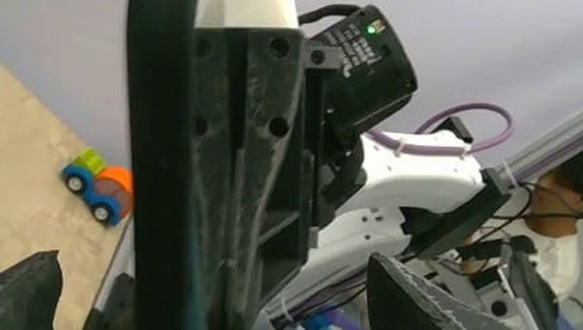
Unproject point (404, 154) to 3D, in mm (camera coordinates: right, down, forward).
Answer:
(91, -9, 489)

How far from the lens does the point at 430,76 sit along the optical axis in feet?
2.54

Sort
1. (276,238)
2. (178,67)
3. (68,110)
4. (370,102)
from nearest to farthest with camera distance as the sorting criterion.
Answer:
1. (178,67)
2. (276,238)
3. (370,102)
4. (68,110)

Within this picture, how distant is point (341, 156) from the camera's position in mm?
376

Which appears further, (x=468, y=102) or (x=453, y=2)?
(x=468, y=102)

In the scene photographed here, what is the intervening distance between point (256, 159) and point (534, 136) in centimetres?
68.8

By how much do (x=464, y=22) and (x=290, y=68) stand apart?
0.58 metres

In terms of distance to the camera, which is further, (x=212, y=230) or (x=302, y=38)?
(x=302, y=38)

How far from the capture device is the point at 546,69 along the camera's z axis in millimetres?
772

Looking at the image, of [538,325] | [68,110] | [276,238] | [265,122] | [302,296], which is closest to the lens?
[265,122]

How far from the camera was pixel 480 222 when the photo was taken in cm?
58.0

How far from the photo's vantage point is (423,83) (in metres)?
0.78

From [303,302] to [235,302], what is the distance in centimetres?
76.2

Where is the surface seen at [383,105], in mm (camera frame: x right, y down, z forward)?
(51, -33, 331)

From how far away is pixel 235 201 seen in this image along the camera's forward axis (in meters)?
0.20

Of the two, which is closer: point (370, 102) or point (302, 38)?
point (302, 38)

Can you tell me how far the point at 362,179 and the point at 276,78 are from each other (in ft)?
0.67

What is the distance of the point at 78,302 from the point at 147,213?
21.41 inches

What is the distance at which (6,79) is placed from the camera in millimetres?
718

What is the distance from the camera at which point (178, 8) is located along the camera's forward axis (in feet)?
0.33

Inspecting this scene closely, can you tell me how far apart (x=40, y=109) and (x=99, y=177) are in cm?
13.5

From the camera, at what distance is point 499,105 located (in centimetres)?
79.3

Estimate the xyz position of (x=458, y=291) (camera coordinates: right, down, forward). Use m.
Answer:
(0.255, 0.195, 0.920)
